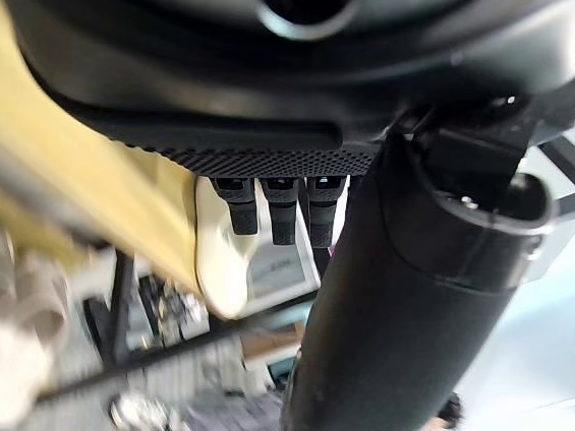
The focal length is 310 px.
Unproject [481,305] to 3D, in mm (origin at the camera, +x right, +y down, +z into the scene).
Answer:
(39, 18, 59)

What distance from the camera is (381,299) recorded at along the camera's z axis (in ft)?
0.215

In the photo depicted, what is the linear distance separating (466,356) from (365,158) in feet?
0.173

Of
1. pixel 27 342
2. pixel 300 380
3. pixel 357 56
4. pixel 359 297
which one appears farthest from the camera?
pixel 27 342

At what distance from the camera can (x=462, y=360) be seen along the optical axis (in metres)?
0.068

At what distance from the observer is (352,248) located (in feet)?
0.229

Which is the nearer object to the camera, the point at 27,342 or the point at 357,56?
the point at 357,56

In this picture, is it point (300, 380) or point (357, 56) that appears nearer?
point (357, 56)

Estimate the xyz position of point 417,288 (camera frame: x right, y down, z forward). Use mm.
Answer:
(26, 15, 60)

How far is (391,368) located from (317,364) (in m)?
0.023

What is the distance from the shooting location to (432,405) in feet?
0.249

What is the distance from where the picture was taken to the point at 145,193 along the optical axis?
14.34 inches

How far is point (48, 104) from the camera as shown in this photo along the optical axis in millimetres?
259

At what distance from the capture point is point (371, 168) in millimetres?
65

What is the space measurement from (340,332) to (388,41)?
64 mm

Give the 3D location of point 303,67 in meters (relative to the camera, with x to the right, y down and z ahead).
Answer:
(0.003, -0.024, 0.051)

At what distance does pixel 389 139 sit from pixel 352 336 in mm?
47

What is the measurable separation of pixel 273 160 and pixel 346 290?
3.7 centimetres

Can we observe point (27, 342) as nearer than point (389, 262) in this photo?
No

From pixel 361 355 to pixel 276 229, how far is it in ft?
0.360

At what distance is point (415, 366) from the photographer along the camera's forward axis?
0.227 feet

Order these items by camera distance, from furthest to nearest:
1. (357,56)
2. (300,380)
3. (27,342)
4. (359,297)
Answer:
(27,342)
(300,380)
(359,297)
(357,56)

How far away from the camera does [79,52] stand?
5.3 centimetres
